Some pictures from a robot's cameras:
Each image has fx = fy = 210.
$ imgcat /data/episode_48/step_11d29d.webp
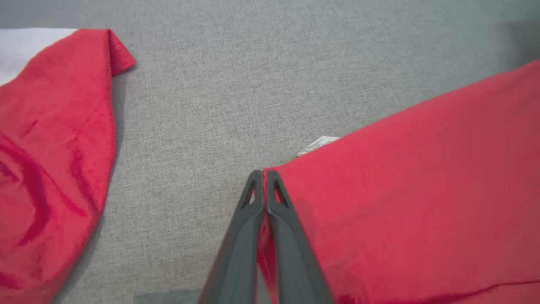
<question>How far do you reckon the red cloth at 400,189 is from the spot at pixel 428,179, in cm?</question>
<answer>2.3</answer>
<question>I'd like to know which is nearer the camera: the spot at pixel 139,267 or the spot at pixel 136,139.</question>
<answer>spot at pixel 139,267</answer>
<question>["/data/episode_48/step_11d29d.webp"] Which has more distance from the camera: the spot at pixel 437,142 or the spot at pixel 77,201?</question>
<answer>spot at pixel 437,142</answer>
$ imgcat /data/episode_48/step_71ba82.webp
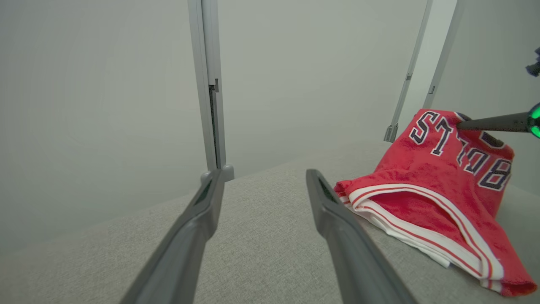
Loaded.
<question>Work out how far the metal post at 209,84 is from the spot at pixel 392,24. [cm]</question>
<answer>80.5</answer>
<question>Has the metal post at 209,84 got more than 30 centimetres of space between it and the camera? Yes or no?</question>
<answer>yes</answer>
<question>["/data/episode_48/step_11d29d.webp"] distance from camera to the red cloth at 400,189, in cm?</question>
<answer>13.6</answer>
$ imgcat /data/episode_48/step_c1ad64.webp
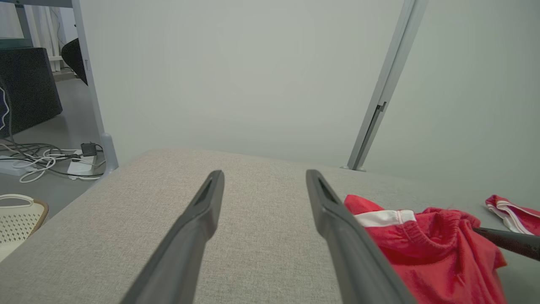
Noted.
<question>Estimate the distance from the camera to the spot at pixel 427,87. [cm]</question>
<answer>67.1</answer>
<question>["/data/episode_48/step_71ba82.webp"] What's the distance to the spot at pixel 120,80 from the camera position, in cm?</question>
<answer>41.8</answer>
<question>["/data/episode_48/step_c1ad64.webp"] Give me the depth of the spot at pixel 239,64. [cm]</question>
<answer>66.5</answer>
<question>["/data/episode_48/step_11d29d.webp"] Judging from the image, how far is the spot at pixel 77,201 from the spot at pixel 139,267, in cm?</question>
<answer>5.7</answer>
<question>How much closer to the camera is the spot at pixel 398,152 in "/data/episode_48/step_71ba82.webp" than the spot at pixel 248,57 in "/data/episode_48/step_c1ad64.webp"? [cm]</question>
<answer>35.1</answer>
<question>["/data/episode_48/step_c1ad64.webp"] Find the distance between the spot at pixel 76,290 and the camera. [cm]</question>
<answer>20.1</answer>
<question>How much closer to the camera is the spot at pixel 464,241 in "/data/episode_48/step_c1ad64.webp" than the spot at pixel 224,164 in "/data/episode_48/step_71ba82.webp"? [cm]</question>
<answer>45.8</answer>
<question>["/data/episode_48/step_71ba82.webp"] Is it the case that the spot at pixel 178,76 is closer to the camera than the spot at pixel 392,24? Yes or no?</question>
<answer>yes</answer>
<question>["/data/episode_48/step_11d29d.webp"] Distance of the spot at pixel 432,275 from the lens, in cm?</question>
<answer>11.6</answer>
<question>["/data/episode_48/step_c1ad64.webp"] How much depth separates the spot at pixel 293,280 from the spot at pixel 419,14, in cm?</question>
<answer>34.6</answer>
